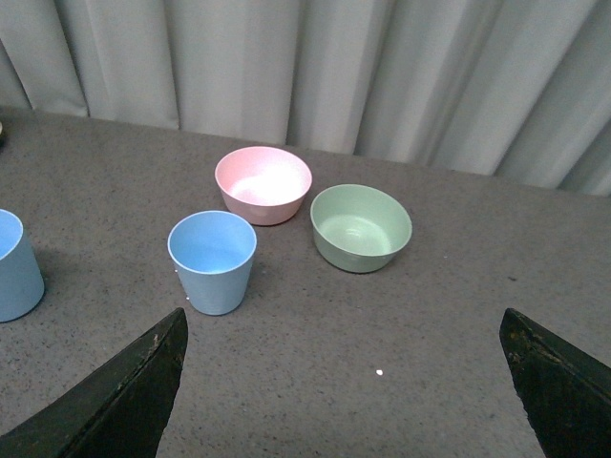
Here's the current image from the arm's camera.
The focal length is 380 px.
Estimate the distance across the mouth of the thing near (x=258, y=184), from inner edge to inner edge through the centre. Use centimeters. Approximately 12 cm.
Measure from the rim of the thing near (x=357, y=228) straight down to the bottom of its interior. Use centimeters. Approximately 4 cm.
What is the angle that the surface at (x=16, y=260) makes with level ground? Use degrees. Approximately 84 degrees.
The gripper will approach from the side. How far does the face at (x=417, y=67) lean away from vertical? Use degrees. Approximately 2 degrees.
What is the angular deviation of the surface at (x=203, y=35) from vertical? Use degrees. Approximately 2 degrees.
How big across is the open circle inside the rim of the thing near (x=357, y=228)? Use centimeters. Approximately 11 cm.
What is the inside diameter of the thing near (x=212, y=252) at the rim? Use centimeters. Approximately 7 cm.
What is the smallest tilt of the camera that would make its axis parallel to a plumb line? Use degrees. Approximately 47 degrees.
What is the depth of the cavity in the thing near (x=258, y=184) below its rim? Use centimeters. Approximately 4 cm.
